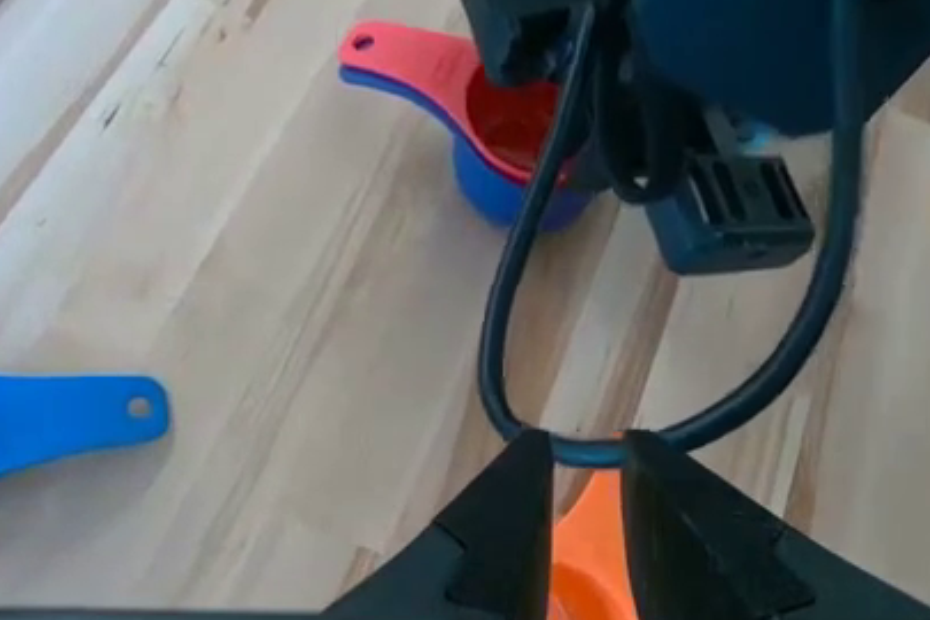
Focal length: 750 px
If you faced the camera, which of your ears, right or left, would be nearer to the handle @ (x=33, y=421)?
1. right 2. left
1
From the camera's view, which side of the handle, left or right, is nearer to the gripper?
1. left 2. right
2
